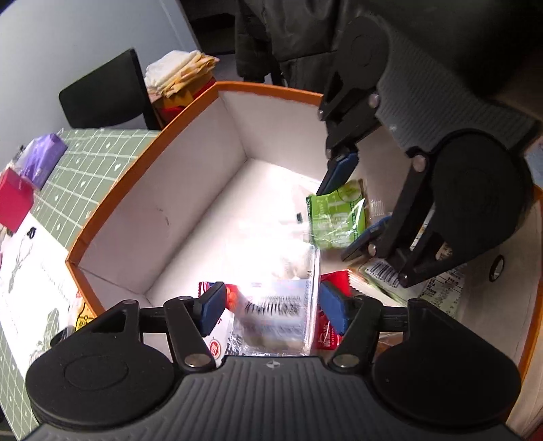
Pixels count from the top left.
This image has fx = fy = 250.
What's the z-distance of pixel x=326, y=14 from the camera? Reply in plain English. It's roughly 38.6 centimeters from the lens.
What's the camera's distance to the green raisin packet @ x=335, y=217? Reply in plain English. Maybe 17.8 centimeters.
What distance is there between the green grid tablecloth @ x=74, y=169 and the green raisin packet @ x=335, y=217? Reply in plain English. I'd say 55.3 centimeters.
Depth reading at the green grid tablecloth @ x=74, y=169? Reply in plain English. Depth: 42.0 centimeters.
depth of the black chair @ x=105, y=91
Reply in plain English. About 46.6 centimeters from the camera.
